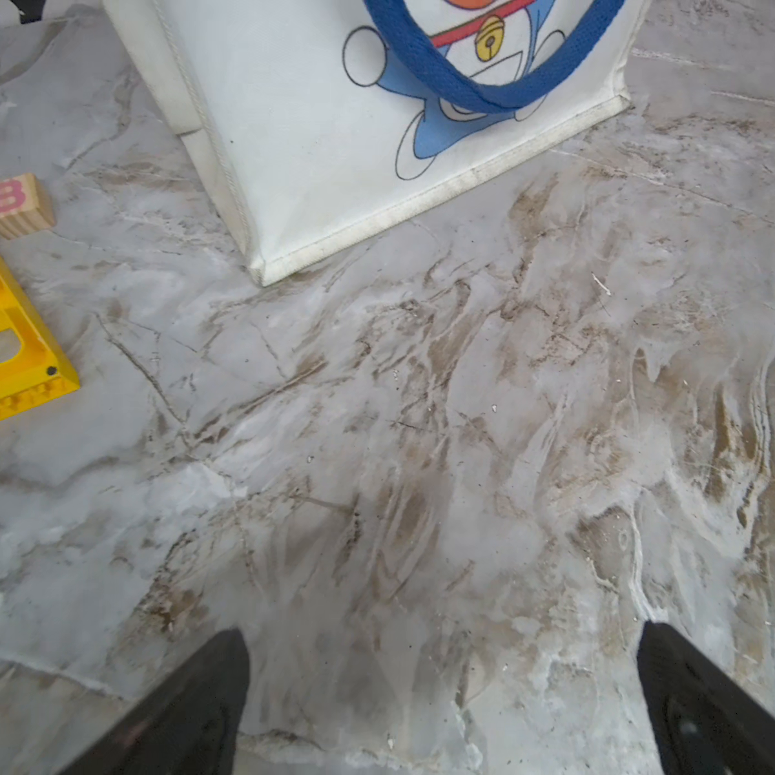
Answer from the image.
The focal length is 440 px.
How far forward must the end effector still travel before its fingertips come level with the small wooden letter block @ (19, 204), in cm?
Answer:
~22.5cm
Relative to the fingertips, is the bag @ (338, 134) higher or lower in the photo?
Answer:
Higher
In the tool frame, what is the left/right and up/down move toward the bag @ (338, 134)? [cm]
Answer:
5.8cm left, then 10.2cm up
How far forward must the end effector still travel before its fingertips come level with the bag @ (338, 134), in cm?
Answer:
~20.5cm
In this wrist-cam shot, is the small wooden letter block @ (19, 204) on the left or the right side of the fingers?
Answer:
Left
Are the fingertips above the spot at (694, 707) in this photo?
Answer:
Yes
